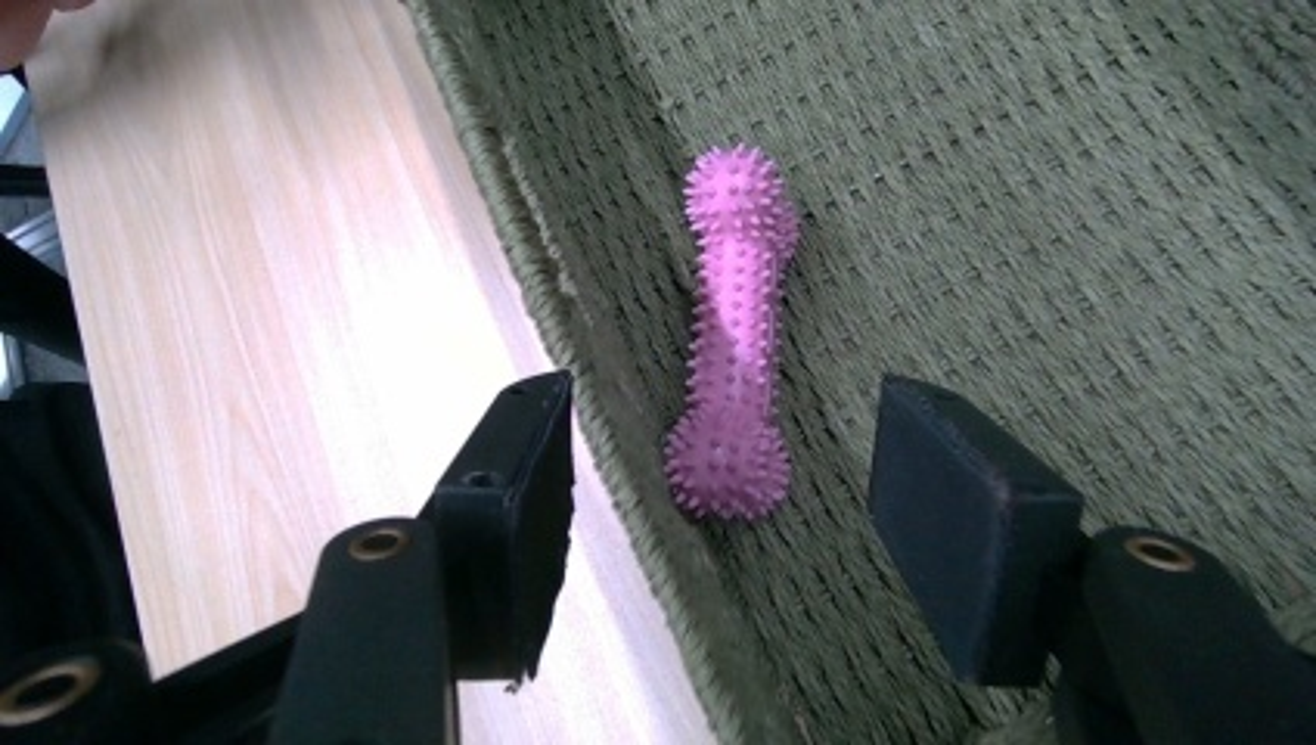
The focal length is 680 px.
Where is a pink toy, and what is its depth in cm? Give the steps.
Location: (734, 364)
Endpoints: (726, 517), (736, 148)
Apparent size = √((736 - 726)² + (517 - 148)²) = 369 px
Actual size ≈ 11.9 cm
Distance = focal length · actual size / apparent size = 680 · 11.9 / 369 = 21.9 cm
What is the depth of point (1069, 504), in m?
0.068
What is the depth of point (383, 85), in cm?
33.1
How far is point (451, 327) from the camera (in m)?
0.290
